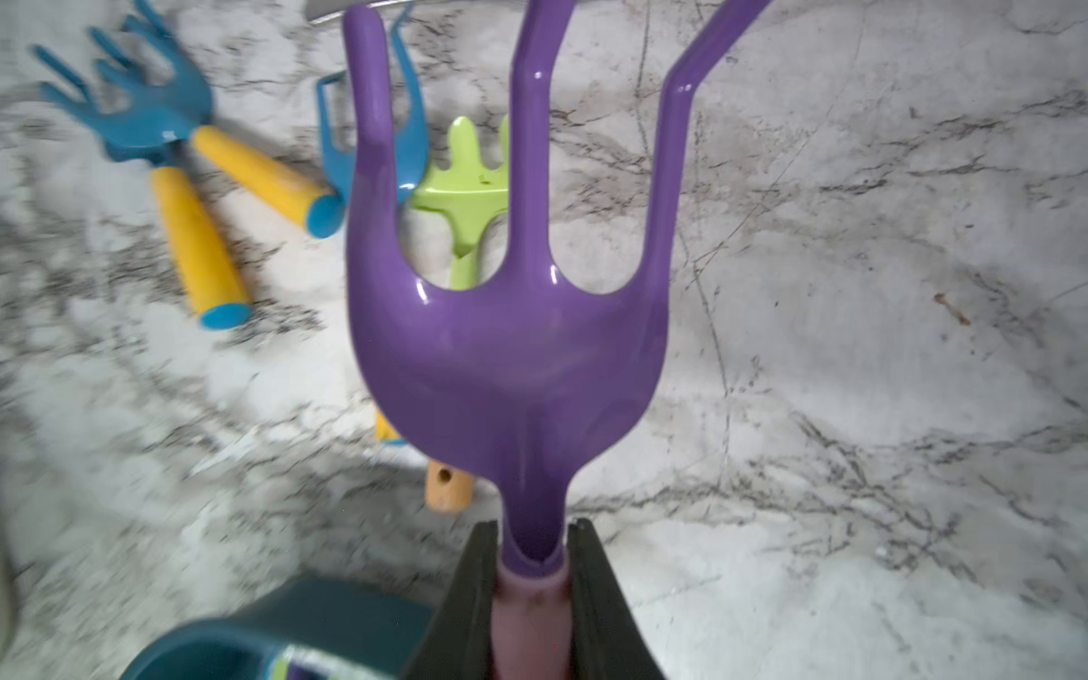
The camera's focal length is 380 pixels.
Let me check the distance from the wooden handle located at (447, 483) to the yellow handle located at (217, 296).
about 0.164 m

How long is the yellow handle located at (217, 296) in actual size?
about 0.105 m

